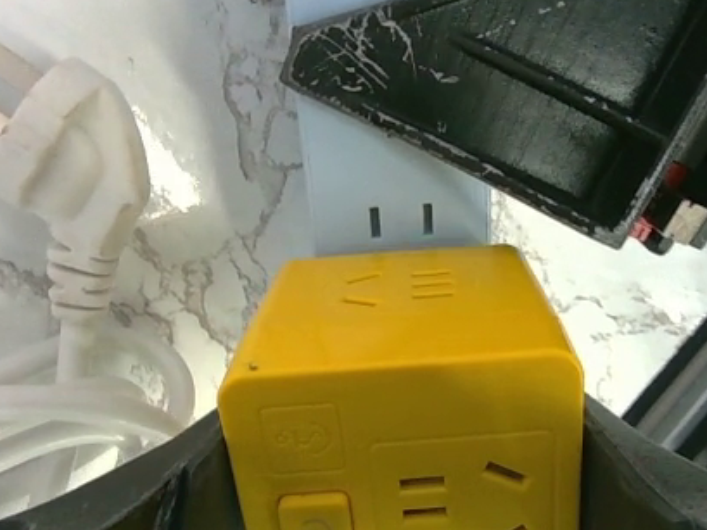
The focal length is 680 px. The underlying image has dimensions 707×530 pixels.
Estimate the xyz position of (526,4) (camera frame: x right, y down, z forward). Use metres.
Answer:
(0.035, -0.052, 0.136)

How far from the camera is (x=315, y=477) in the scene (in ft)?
0.351

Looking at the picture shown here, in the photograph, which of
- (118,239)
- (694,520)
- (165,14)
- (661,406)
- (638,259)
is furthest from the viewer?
(661,406)

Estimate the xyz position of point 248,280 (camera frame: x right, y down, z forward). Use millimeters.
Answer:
(-30, 5, 201)

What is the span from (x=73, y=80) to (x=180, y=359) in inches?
3.07

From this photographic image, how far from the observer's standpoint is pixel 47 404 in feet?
0.473

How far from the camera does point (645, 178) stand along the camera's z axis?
0.453 ft

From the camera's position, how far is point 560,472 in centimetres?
10.6

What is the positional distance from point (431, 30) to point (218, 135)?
0.073 metres

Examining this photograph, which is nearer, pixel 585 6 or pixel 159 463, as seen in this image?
pixel 159 463

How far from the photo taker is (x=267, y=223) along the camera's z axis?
201mm

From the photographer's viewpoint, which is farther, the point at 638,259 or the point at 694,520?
the point at 638,259

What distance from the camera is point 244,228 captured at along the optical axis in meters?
0.198

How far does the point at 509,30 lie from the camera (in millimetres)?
138

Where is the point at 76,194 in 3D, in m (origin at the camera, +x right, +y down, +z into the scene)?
(-0.058, -0.015, 0.151)

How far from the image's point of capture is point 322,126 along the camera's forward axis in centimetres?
16.1

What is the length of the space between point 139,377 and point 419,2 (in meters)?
0.122

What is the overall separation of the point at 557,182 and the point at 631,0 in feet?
0.125

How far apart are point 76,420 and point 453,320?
0.282 ft

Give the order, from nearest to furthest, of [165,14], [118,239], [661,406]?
[118,239] < [165,14] < [661,406]

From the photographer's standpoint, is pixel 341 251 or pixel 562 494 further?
pixel 341 251

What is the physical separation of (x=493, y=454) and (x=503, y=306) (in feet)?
0.090

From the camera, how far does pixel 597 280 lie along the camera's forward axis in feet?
0.894
